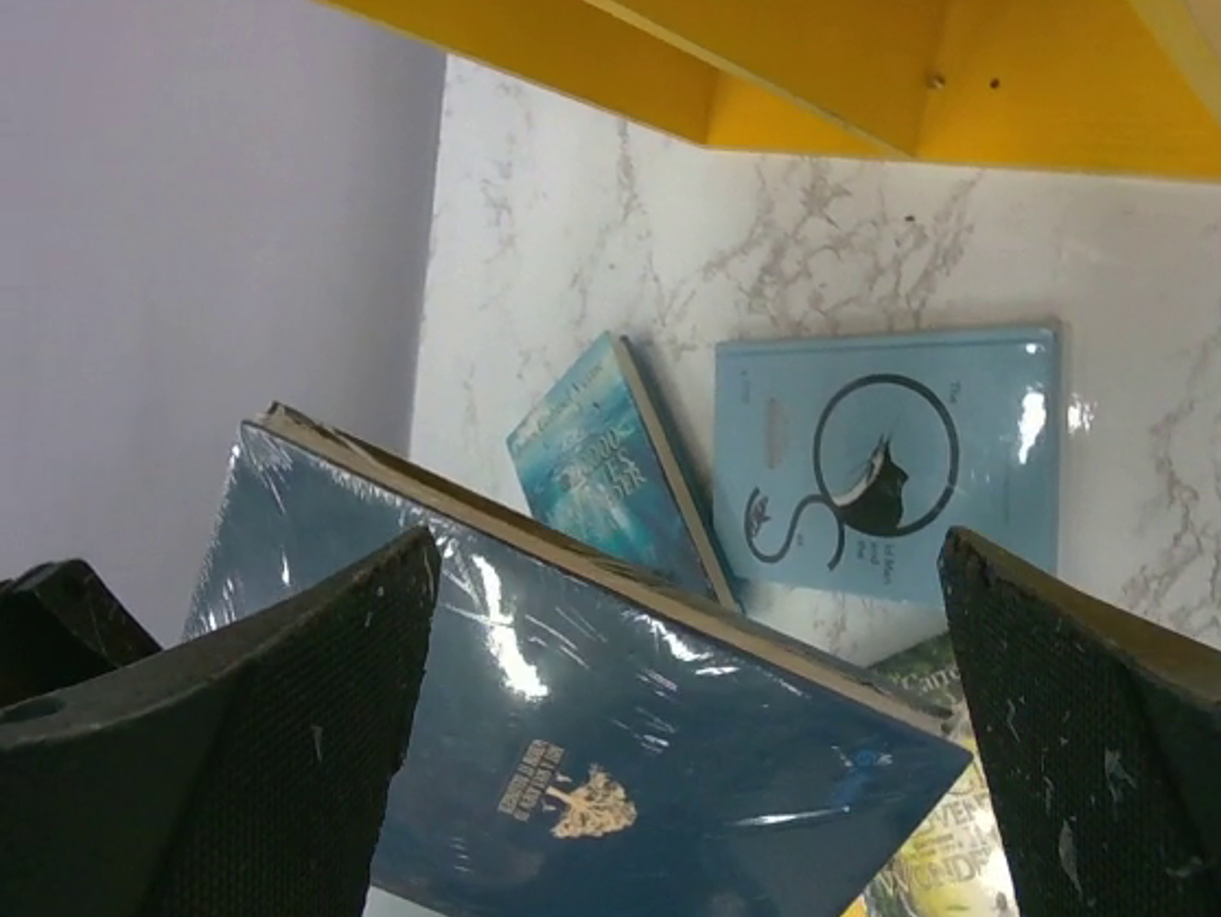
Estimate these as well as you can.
Looking at this image, is the light blue book at 858,445 narrow enough for a gripper whose fingers open to 30 centimeters? Answer in JSON. -> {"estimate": true}
Imagine someone sliding the teal book at 605,473 over to the light blue book at 858,445. Right or left, in the image? Answer in JSON. -> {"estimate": "right"}
